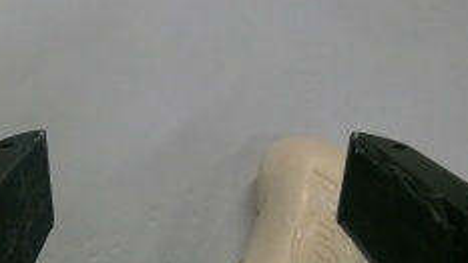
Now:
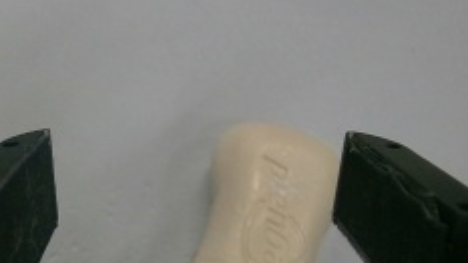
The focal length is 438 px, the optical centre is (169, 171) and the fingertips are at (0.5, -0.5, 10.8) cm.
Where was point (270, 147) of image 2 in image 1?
[319, 162]
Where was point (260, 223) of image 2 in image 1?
[309, 236]
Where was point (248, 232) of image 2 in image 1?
[298, 244]
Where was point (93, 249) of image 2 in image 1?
[134, 253]
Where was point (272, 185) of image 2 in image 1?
[322, 200]
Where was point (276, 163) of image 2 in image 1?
[326, 178]
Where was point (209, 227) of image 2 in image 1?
[256, 238]
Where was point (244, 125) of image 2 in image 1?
[290, 140]
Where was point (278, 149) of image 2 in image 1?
[328, 165]
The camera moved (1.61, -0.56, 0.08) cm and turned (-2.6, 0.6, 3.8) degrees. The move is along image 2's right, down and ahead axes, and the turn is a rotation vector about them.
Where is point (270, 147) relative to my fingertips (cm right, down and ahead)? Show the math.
Match in image 1: (319, 162)
Lens distortion: small
Corrected for the turn = (319, 162) rotated by (2.6, -0.6, -3.8) degrees = (313, 132)
Shift in x = 313 - 270 = 43 px
Pixels from centre = 313 - 169 = 144 px
Depth = (focal length * move right - pixels from centre * move ahead) / shift = (438 * 1.61 - 144 * 0.08) / 43 = (705.18 - 11.52) / 43 = 693.66 / 43 = 16.1 cm
Right of the camera = (x - centre x) * depth / focal length = (270 - 169) * 16.1 / 438 = 3.7 cm
Down from the camera = (y - centre y) * depth / focal length = (147 - 171) * 16.1 / 438 = -0.9 cm
From the fingertips = (right, down, depth) - fingertips = (3.7, -0.9, 16.1) - (0.5, -0.5, 10.8) = (3.2, -0.4, 5.3) cm
Between the fingers? no
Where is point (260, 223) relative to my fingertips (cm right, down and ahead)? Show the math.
Match in image 1: (309, 236)
Lens distortion: small
Corrected for the turn = (309, 236) rotated by (2.6, -0.6, -3.8) degrees = (307, 206)
Shift in x = 307 - 260 = 47 px
Pixels from centre = 307 - 169 = 138 px
Depth = (focal length * move right - pixels from centre * move ahead) / shift = (438 * 1.61 - 138 * 0.08) / 47 = (705.18 - 11.04) / 47 = 694.14 / 47 = 14.8 cm
Right of the camera = (x - centre x) * depth / focal length = (260 - 169) * 14.8 / 438 = 3.1 cm
Down from the camera = (y - centre y) * depth / focal length = (223 - 171) * 14.8 / 438 = 1.8 cm
From the fingertips = (right, down, depth) - fingertips = (3.1, 1.8, 14.8) - (0.5, -0.5, 10.8) = (2.6, 2.3, 4.0) cm
Between the fingers? no
